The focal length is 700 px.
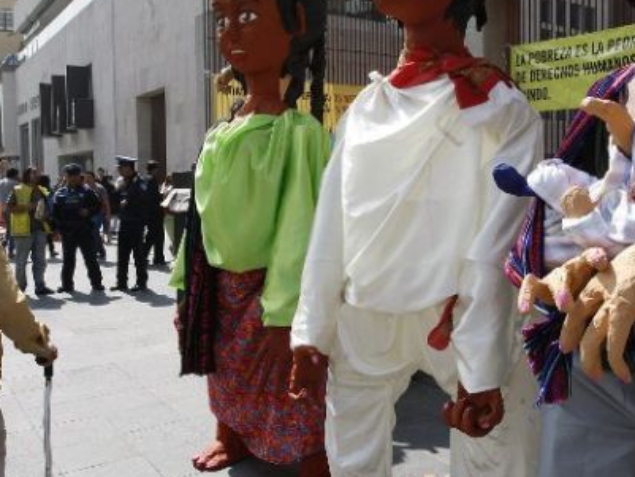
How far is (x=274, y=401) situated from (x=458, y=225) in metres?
1.35

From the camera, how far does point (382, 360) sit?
2.23 metres

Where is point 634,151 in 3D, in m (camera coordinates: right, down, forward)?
(0.62, -0.17, 1.35)

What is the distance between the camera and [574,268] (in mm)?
1418

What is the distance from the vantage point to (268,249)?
2.81m

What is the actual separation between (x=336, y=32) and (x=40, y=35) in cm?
2206

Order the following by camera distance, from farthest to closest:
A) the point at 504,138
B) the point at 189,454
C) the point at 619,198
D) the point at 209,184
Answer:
the point at 189,454
the point at 209,184
the point at 504,138
the point at 619,198

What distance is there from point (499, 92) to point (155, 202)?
282 inches

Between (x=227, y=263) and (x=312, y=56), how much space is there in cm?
107

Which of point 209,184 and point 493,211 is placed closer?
point 493,211

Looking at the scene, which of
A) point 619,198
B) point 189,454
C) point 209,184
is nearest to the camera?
point 619,198

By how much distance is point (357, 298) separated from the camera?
2130mm

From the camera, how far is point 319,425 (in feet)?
9.65

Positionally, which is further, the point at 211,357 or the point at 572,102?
the point at 572,102

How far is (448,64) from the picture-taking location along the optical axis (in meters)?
2.08

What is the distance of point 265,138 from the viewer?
2822mm

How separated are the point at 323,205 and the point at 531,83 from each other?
156 inches

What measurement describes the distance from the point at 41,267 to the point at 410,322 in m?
7.13

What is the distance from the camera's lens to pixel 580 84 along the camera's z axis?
204 inches

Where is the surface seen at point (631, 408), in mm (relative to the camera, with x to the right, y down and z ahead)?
(666, 359, 1483)

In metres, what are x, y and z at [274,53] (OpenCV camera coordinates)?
(-0.17, -0.76, 2.88)

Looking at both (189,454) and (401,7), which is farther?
(189,454)

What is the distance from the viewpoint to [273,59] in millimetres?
2882
